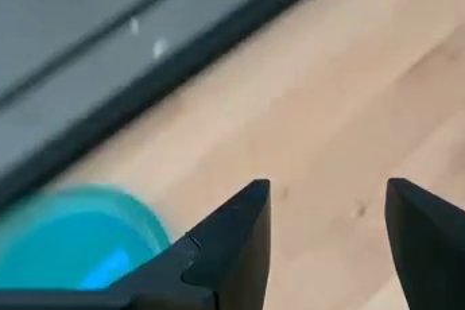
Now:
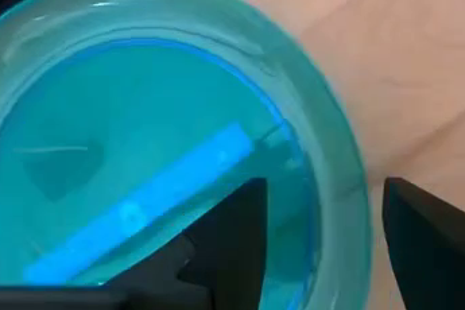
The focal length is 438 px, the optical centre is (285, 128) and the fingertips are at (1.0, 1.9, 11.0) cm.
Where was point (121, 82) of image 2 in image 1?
[56, 239]
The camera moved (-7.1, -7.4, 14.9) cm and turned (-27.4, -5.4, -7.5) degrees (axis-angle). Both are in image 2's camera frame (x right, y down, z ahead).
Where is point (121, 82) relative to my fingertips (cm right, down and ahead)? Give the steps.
Same point in image 1: (56, 239)
Lens distortion: small
With the camera's turn undone = (56, 239) rotated by (27.4, 5.4, 7.5) degrees = (106, -2)
Disparity in y = -2 - 82 = -84 px
Pixels from centre = -2 - 128 = -130 px
Depth = (focal length × move down - pixels from centre × move ahead) / disparity = (438 × (-7.4) - (-130) × 14.9) / (-84) = (-3241.2 - (-1937)) / (-84) = -1304.2 / (-84) = 15.5 cm
Right of the camera = (x - centre x) × depth / focal length = (121 - 285) × 15.5 / 438 = -5.8 cm
Down from the camera = (y - centre y) × depth / focal length = (82 - 128) × 15.5 / 438 = -1.6 cm
From the fingertips = (right, down, depth) - fingertips = (-5.8, -1.6, 15.5) - (1.0, 1.9, 11.0) = (-6.8, -3.5, 4.5) cm
Between the fingers? no
